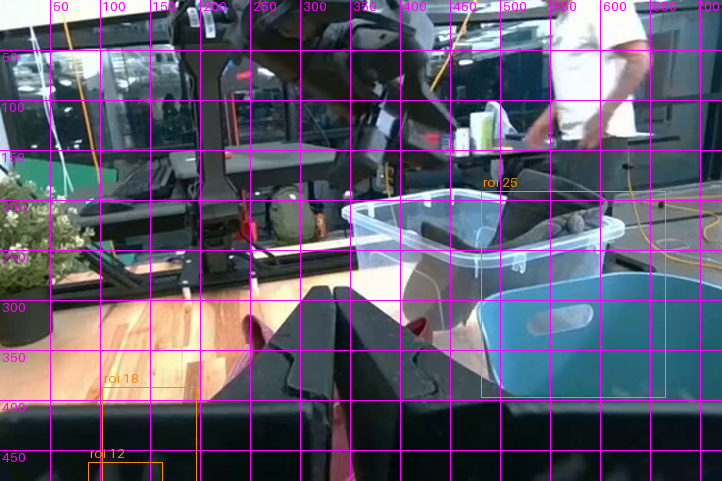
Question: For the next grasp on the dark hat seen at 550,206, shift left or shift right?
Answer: right

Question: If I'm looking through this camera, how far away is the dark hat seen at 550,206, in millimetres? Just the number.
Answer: 466

